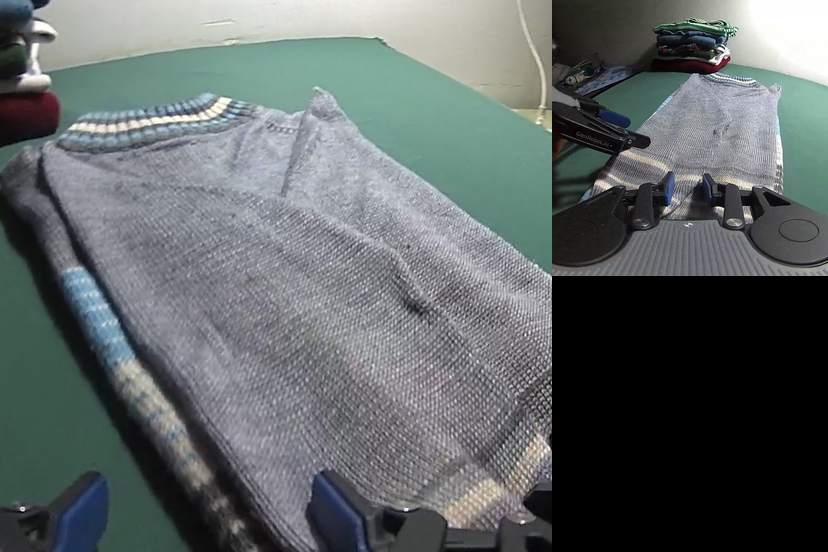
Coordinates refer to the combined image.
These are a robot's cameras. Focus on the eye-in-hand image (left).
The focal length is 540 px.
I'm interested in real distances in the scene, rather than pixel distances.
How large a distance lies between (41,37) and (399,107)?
341 millimetres

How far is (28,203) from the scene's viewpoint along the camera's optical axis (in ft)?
0.939

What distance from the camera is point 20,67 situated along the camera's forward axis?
0.380 m

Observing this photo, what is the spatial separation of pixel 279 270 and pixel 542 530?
6.64 inches

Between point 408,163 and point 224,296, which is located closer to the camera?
point 224,296

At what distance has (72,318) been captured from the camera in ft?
0.775

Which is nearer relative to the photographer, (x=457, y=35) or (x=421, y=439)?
(x=421, y=439)

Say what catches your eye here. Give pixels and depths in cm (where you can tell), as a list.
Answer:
- grey-blue knit sweater [271, 278]: 23.2 cm
- white cable [521, 12]

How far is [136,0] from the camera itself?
60.1cm

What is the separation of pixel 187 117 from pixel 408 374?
0.281 metres

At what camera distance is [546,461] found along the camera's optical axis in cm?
16.6

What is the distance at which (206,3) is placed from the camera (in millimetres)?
649

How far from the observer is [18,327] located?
229mm

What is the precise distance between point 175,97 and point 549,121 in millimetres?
826

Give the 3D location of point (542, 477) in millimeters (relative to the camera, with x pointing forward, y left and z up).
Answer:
(160, -94, -65)

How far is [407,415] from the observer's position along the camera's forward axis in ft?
0.580

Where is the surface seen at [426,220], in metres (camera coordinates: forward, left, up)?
(0.296, -0.085, 0.033)

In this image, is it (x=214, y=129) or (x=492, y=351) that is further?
(x=214, y=129)
